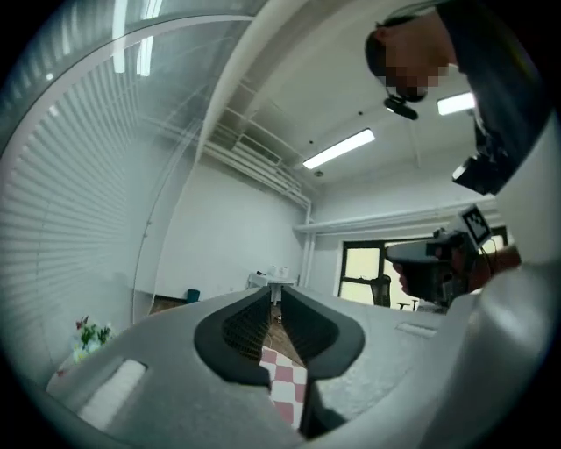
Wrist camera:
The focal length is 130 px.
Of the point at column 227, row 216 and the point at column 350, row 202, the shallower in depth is the point at column 227, row 216.
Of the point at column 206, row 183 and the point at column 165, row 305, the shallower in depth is the point at column 165, row 305.
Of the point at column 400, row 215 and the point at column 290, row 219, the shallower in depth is the point at column 400, row 215.
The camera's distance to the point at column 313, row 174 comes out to 336 cm.
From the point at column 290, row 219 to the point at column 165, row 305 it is 339 cm.
